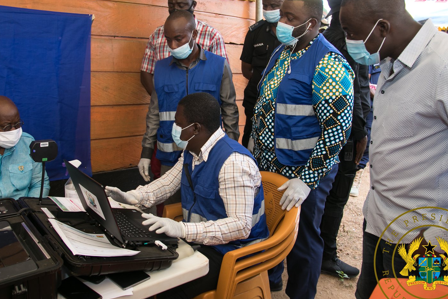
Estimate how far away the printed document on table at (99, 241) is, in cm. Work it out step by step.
Endpoints: (51, 224), (139, 251)
Actual size ≈ 33.0 cm
Size in pixels = sqrt((139 - 51)^2 + (251 - 224)^2) = 92 px
Focal length ≈ 390 px
Distance = focal length * actual size / size in pixels = 390 * 33.0 / 92 = 139.9 cm
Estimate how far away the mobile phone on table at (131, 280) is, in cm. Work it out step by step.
Endpoints: (112, 281), (150, 277)
Actual size ≈ 13.5 cm
Size in pixels = sqrt((150 - 112)^2 + (281 - 277)^2) = 38 px
Distance = focal length * actual size / size in pixels = 390 * 13.5 / 38 = 138.6 cm
